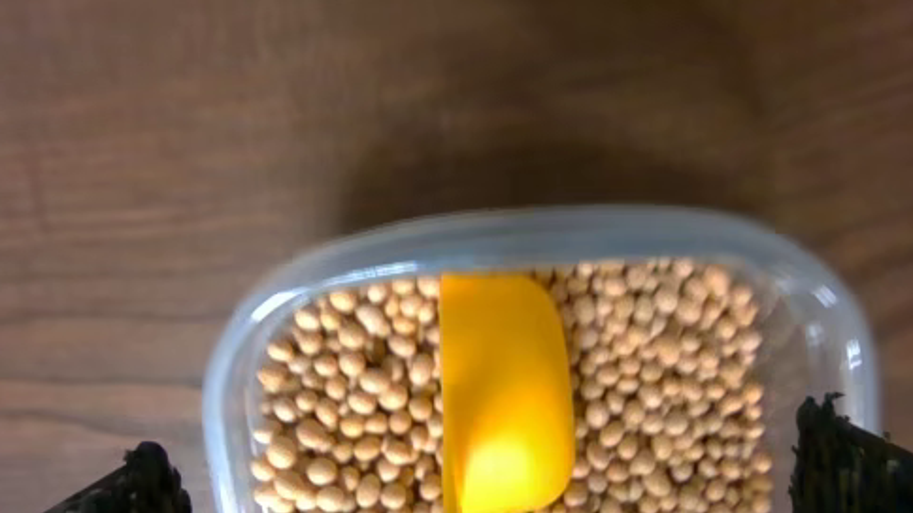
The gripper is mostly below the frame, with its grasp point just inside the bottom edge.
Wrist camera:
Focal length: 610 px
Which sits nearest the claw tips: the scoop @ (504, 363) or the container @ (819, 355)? The scoop
